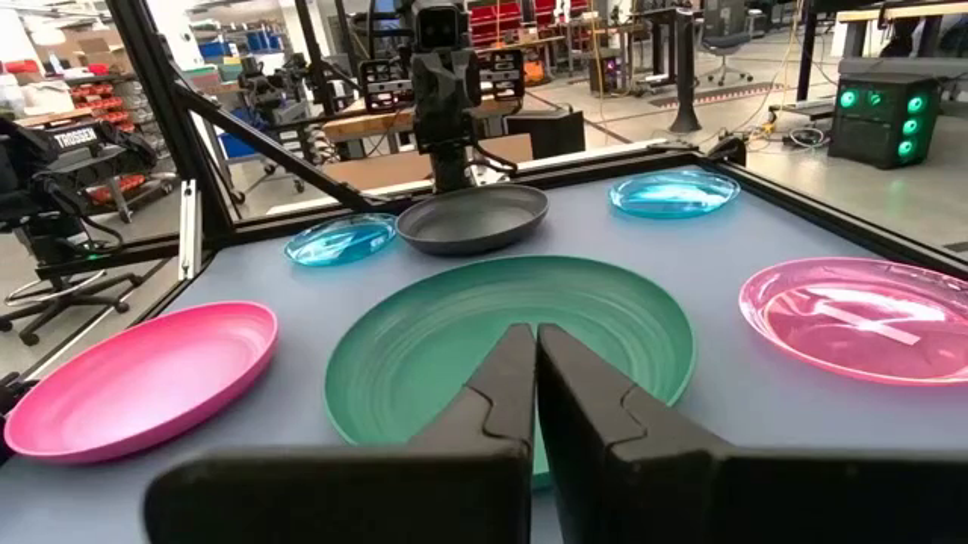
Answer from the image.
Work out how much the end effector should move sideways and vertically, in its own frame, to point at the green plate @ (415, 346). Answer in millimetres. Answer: 67 millimetres left, 140 millimetres down
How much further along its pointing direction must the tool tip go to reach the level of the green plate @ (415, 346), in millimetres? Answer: Approx. 257 millimetres
